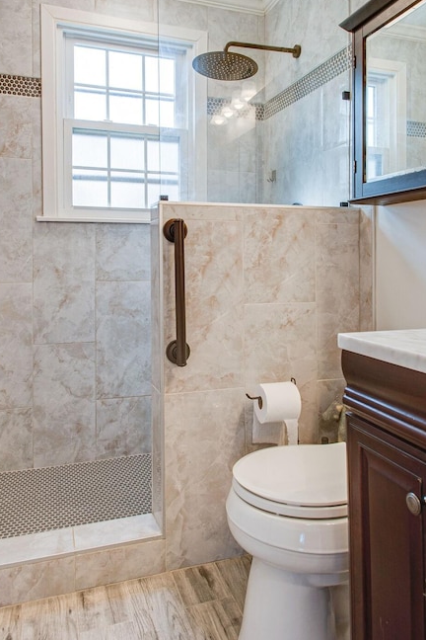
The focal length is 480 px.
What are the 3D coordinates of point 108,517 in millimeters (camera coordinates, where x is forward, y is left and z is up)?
(2077, 424, -789)

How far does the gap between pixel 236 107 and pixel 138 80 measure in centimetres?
91

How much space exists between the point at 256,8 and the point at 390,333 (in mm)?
2194

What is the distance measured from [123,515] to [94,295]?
3.69ft

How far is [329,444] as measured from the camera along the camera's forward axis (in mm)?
1703

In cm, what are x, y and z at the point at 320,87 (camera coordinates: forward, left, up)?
(213, -50, 107)

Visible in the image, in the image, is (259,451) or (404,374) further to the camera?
(259,451)

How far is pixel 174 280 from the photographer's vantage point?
1776 mm

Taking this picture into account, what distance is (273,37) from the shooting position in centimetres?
230

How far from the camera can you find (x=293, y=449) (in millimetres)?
1675

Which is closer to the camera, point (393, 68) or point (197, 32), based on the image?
point (393, 68)

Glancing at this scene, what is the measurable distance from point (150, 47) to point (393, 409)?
2578mm

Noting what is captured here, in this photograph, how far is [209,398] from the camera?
1.88 m

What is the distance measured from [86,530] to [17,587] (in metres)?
0.27

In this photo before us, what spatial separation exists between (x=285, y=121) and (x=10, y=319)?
5.62ft

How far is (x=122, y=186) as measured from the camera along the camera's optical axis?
2707mm

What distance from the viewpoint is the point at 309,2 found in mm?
2179

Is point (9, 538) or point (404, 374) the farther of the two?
point (9, 538)

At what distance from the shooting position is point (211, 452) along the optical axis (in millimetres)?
1905

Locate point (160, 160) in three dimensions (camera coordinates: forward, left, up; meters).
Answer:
(2.04, 0.23, 0.70)

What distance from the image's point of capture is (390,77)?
1.63m

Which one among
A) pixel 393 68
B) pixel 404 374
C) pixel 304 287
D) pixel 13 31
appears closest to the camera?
pixel 404 374

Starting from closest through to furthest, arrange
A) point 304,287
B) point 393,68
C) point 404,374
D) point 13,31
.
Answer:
point 404,374
point 393,68
point 304,287
point 13,31
